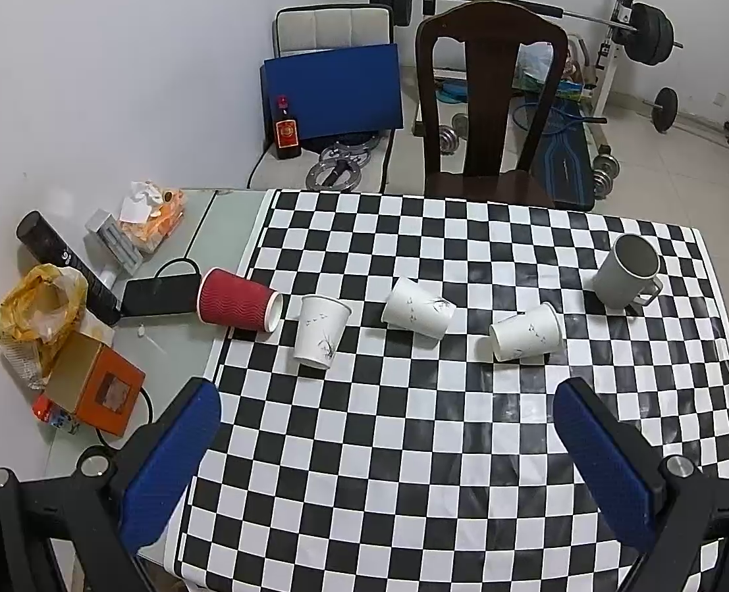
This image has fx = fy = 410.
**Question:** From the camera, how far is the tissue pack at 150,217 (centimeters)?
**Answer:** around 69.3 cm

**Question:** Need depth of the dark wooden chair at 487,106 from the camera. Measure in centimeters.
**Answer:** around 102.0 cm

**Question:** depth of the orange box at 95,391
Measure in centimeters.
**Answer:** around 47.1 cm

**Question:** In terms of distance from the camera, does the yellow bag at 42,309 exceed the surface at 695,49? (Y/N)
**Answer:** N

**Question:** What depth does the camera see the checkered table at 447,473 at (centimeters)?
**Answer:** around 48.5 cm

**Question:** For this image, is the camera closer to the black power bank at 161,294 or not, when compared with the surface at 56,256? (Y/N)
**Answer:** N

